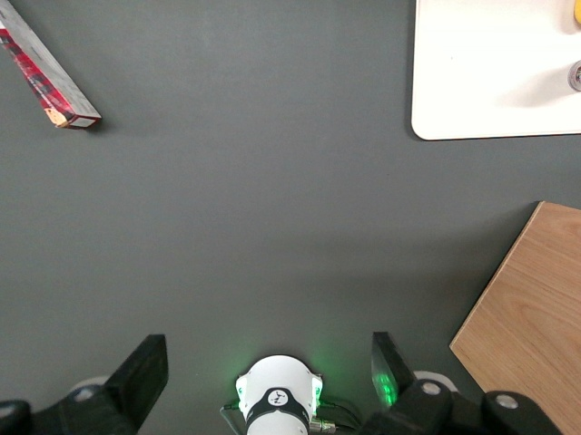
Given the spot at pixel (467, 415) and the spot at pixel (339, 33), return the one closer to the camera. The spot at pixel (467, 415)
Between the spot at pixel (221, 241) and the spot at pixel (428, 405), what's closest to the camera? The spot at pixel (428, 405)
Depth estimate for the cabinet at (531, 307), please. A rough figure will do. Approx. 59 cm
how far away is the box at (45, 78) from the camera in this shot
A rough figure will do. Approx. 53 cm
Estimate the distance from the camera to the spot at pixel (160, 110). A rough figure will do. Approx. 61 cm
